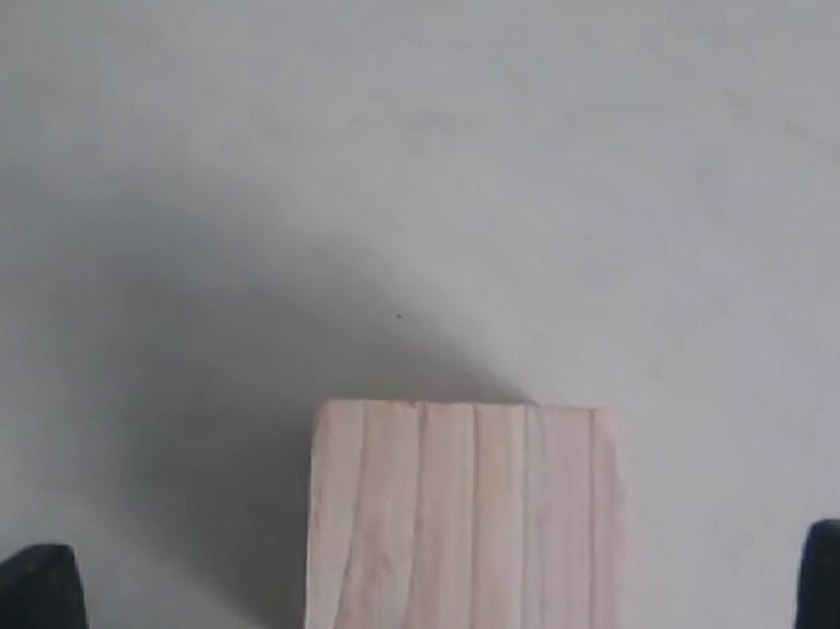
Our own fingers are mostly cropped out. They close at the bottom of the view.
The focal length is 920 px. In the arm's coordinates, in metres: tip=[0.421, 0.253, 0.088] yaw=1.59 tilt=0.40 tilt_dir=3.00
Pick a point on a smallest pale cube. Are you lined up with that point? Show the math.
Smallest pale cube: pixel (462, 615)
Going straight down, the gripper lands at: (411, 537)
Gap right in the picture ≈ 0.010 m
Gap up in the picture ≈ -0.014 m
Picture right, in the arm's axes = (cos(yaw), sin(yaw)) = (cos(1.59), sin(1.59)) = (-0.019, 1.000)
Picture up, in the arm's axes = (-sin(yaw), cos(yaw)) = (-1.000, -0.019)
Move = gap right · picture right + gap up · picture up = 0.010 · (-0.019, 1.000) + (-0.014) · (-1.000, -0.019) = (0.014, 0.010) m
Target = tip + move = (0.421, 0.253) + (0.014, 0.010) = (0.435, 0.263) m
Distance to move = √(0.014² + 0.010²) = 0.017 m
Lined up (within 0.02 m)? 0.017 < 0.02, so yes
